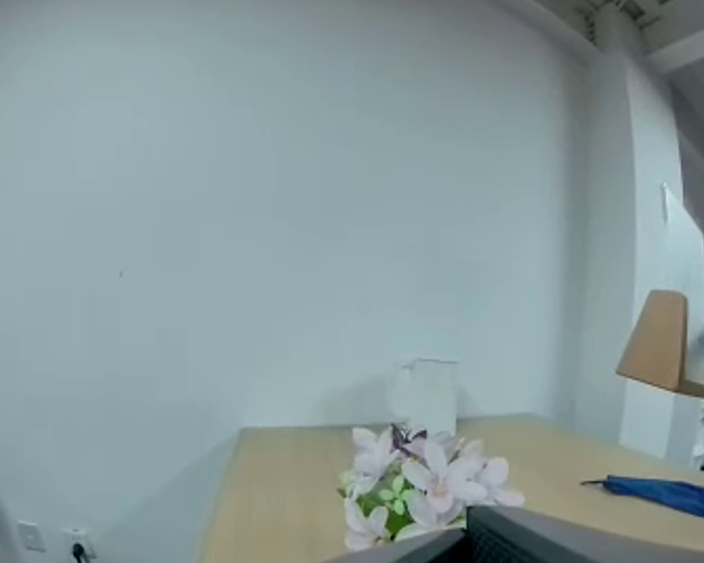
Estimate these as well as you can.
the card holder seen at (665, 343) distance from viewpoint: 118 millimetres.
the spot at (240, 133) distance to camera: 927 millimetres.
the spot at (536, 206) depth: 1110 millimetres.
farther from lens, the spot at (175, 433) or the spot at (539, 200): The spot at (539, 200).
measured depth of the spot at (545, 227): 1109 millimetres.
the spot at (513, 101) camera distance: 1140 millimetres.
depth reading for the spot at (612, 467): 467 millimetres.
